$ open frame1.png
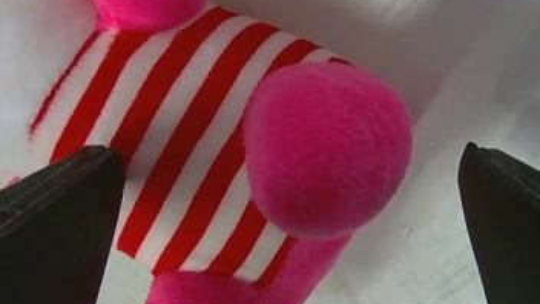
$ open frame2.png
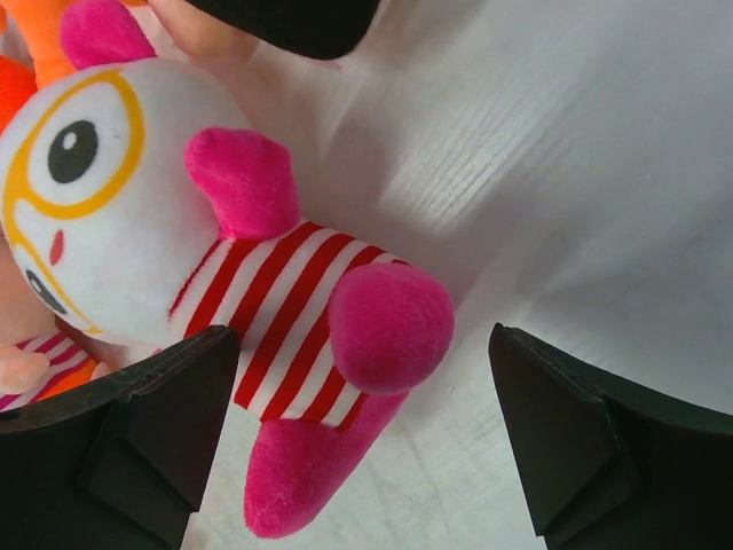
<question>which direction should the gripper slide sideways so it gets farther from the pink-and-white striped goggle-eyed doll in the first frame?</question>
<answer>right</answer>
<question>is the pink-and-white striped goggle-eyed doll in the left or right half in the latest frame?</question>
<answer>left</answer>
